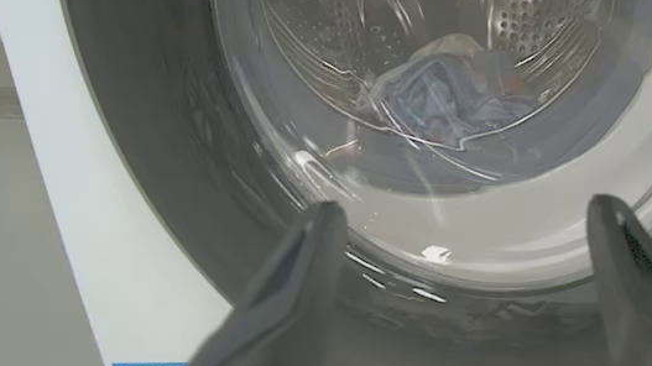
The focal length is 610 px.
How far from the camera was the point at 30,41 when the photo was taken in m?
0.423

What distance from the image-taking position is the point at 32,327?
0.774 m

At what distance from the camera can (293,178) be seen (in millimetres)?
437

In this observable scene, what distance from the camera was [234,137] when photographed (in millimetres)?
427

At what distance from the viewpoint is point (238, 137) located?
42.7 centimetres

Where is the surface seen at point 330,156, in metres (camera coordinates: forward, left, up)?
(0.441, -0.004, 0.018)

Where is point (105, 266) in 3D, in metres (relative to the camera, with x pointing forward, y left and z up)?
(0.517, 0.160, -0.061)

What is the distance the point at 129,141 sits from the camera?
426mm

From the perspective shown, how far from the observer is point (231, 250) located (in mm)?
440

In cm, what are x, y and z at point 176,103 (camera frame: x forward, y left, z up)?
(41.2, 9.2, 5.1)

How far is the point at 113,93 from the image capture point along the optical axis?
0.409 m

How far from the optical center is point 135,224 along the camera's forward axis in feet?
1.609
